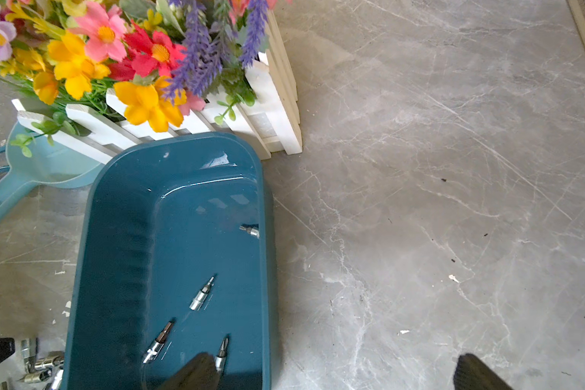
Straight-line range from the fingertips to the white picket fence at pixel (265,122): 218 millimetres.
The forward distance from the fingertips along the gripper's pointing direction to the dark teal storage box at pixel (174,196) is 213 millimetres.
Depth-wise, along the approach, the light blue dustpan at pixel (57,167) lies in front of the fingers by 252 millimetres.
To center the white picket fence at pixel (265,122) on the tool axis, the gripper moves 66 millimetres left and 55 millimetres up.
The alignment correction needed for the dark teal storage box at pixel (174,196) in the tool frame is 184 millimetres left and 22 millimetres down.
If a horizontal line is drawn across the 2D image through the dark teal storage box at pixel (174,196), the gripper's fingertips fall below it.
